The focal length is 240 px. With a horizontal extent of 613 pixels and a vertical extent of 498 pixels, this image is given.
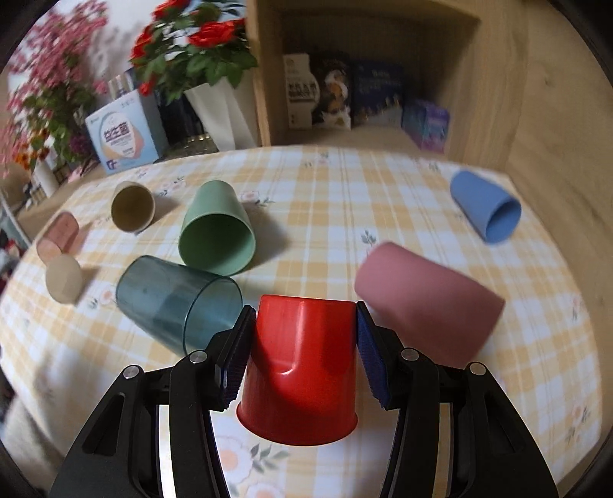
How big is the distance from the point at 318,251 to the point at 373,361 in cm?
17.1

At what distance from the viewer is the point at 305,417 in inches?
3.05

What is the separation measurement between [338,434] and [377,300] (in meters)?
0.105

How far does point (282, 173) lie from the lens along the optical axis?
0.366 m

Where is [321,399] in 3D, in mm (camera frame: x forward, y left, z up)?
(81, -8, -57)

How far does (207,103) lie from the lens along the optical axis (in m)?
0.376

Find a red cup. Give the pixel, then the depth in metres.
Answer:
(301, 367), 0.084 metres

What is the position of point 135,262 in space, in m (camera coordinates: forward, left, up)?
(0.161, 0.138, -0.006)

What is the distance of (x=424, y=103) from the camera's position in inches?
17.52

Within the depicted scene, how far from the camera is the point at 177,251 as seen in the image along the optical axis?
25.6 cm

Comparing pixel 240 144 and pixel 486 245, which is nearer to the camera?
pixel 486 245

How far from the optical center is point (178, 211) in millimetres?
314

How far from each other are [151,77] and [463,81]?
0.644 m

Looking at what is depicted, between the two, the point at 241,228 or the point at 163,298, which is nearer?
the point at 163,298

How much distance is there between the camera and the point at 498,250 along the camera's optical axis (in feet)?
0.758

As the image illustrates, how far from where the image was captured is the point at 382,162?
0.387m

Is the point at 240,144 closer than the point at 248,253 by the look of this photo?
No

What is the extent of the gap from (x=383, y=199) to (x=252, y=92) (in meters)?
0.319
